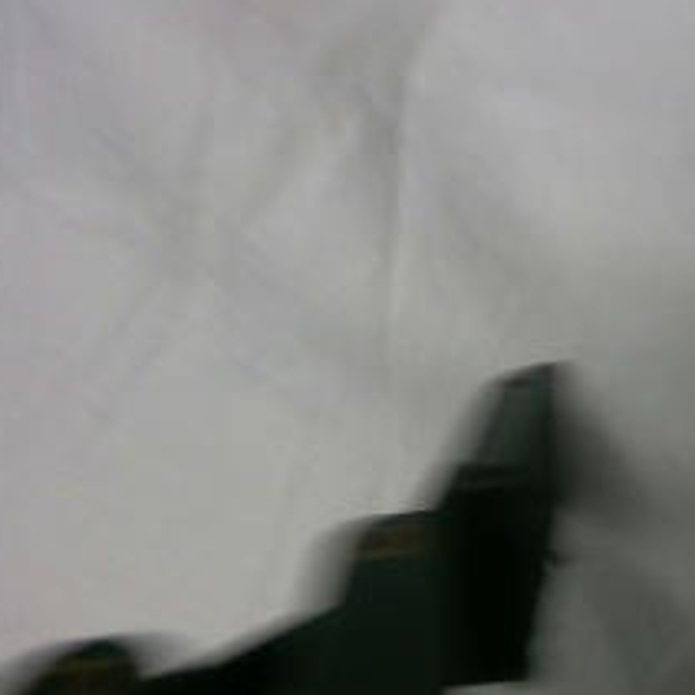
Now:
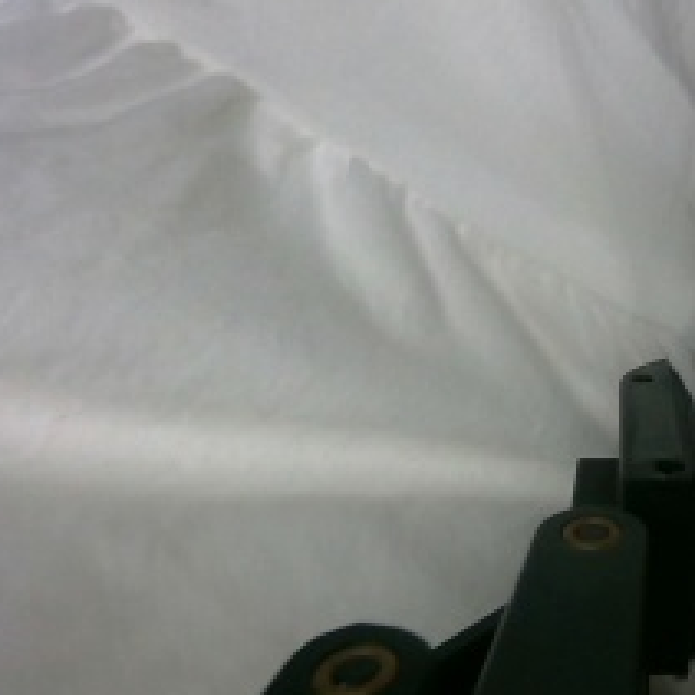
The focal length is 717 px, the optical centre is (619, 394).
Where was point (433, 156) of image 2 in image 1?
out of view
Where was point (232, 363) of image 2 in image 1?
out of view
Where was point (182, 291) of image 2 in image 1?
out of view
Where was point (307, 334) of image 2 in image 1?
out of view
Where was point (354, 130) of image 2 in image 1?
out of view
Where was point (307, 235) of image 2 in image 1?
out of view
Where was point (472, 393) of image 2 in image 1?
out of view
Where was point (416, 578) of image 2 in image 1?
out of view
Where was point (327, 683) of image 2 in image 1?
on the gripper
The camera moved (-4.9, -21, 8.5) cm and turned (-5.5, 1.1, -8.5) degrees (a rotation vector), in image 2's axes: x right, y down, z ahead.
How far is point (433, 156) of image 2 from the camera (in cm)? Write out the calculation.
Same point in image 1: out of view, so can't triangulate
Depth by eye ≈ 17.1 cm
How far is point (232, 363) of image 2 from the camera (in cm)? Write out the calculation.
Same point in image 1: out of view, so can't triangulate
Depth by eye ≈ 16.2 cm
